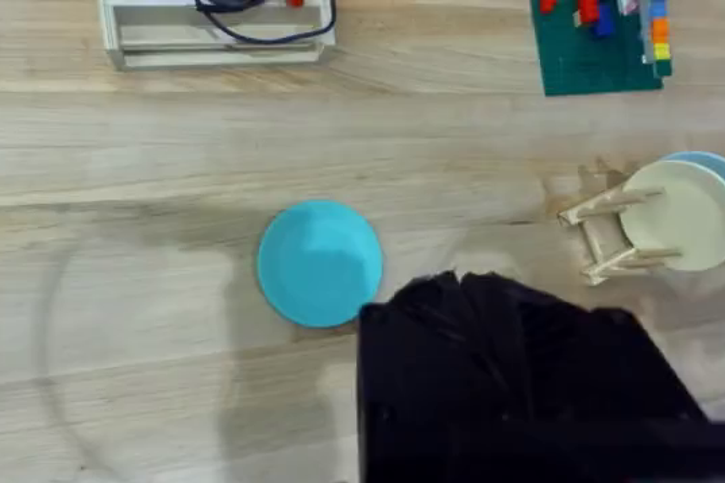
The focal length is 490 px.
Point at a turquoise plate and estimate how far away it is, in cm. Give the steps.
Location: (320, 263)
Opposite edges: (255, 263), (382, 263)
Size in pixels = 382 - 255 = 127 px
Real size ≈ 11.7 cm
Depth = focal length · real size / size in pixels = 490 · 11.7 / 127 = 45.1 cm
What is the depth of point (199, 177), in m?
0.43
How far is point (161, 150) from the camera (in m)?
0.42
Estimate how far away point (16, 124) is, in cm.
39.6
